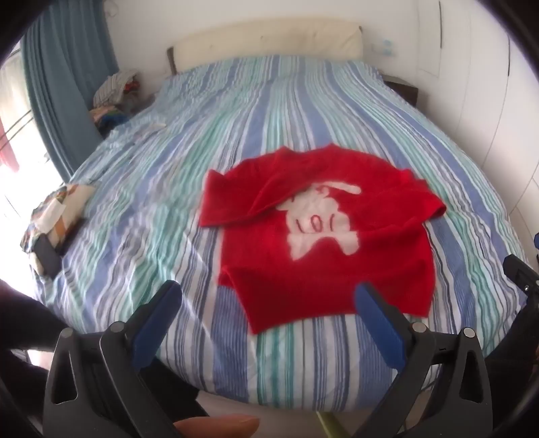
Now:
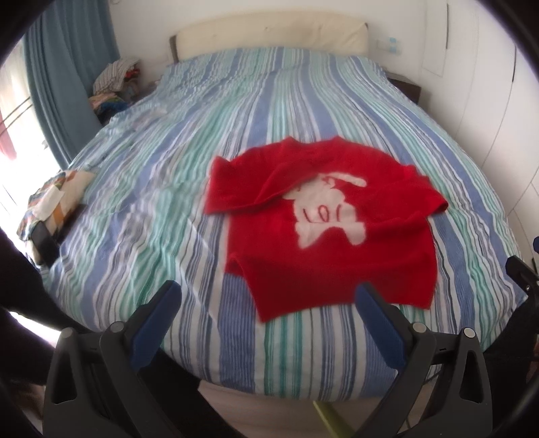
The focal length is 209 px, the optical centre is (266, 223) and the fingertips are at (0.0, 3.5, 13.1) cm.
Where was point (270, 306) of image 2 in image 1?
[262, 318]
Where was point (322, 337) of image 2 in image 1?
[314, 348]
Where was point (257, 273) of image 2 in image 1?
[248, 286]
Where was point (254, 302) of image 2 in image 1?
[246, 315]
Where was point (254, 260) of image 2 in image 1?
[246, 273]
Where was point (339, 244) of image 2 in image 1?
[332, 255]
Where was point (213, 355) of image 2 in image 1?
[207, 365]
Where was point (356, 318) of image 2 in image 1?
[349, 329]
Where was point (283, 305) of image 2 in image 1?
[274, 317]
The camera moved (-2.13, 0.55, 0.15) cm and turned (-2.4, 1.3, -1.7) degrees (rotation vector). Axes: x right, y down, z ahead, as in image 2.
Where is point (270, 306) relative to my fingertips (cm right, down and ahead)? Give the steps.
Match in image 1: (262, 318)
Lens distortion: too large to triangulate
Depth ≈ 26.5 cm
Right of the camera ≈ 0.6 cm
Down from the camera ≈ 11.2 cm
Offset = (right, down, depth) - fingertips = (0.6, 11.2, 26.5) - (0.0, 3.5, 13.1) = (0.6, 7.7, 13.4) cm
Between the fingers? no
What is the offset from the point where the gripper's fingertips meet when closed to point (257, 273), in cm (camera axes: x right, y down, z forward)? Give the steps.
Match in image 1: (248, 286)
Lens distortion: too large to triangulate
Depth ≈ 27.0 cm
Right of the camera = (x - centre x) * depth / focal length = (257 - 266) * 27.0 / 209 = -1.2 cm
Down from the camera = (y - centre y) * depth / focal length = (273 - 223) * 27.0 / 209 = 6.5 cm
Offset = (right, down, depth) - fingertips = (-1.2, 6.5, 27.0) - (0.0, 3.5, 13.1) = (-1.2, 3.0, 13.9) cm
Between the fingers? no
